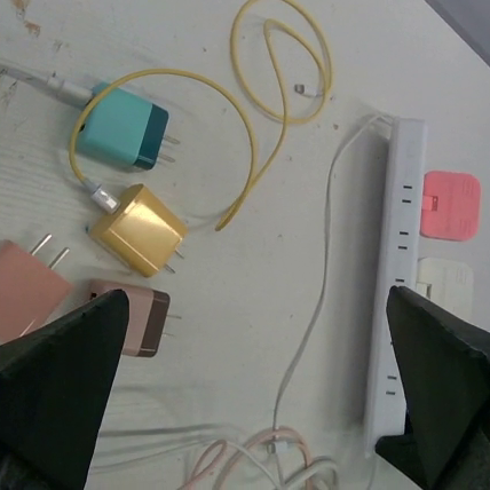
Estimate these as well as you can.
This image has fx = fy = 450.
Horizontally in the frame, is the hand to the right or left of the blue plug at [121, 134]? Right.
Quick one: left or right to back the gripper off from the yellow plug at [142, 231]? Right.
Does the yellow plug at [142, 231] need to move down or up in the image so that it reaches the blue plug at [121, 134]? Up.
